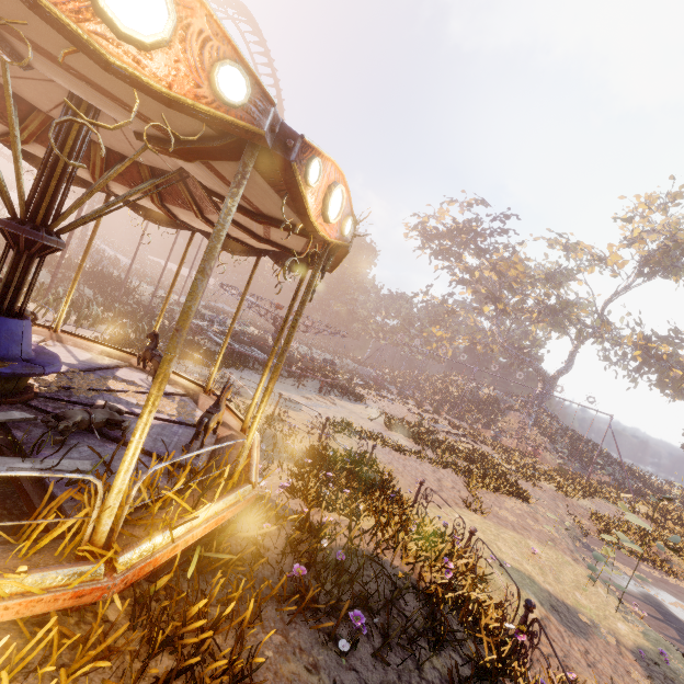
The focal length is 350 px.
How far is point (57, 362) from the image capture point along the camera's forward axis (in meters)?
5.04

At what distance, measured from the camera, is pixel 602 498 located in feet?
70.7

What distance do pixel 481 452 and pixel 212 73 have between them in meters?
23.2

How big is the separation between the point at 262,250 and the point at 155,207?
2.31m

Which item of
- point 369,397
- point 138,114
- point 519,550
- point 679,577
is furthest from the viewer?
point 369,397

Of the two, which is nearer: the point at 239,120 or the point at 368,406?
the point at 239,120

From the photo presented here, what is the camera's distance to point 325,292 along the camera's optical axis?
79.6 m

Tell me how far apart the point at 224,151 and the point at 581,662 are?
9.73m

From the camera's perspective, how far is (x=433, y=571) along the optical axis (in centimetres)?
597

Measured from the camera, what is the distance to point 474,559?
22.1 feet

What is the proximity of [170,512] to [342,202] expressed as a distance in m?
3.62

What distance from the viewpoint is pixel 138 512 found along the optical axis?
3.41 metres

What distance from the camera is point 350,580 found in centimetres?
500

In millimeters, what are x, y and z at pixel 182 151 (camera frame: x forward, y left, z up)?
(3169, 1442, 1725)

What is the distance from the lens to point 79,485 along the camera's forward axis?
322cm

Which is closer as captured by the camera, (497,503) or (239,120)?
(239,120)

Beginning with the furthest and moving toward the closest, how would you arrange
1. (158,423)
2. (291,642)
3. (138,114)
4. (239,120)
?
(158,423) → (291,642) → (138,114) → (239,120)

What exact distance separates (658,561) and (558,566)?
9559 millimetres

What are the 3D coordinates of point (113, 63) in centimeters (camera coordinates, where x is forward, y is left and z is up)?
(185, 121, 147)

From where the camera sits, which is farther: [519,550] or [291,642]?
[519,550]

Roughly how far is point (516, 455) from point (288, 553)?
28.6 meters

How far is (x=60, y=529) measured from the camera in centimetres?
257

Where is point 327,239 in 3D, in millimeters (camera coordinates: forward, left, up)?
(3760, 157, 1105)
